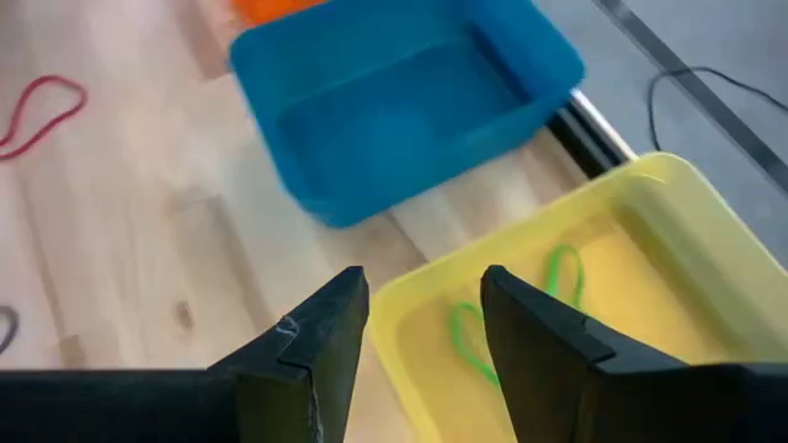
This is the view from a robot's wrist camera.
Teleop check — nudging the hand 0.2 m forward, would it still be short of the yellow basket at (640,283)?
No.
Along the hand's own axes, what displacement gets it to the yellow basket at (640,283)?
Right: 5.6 in, down: 2.7 in, forward: 4.7 in.
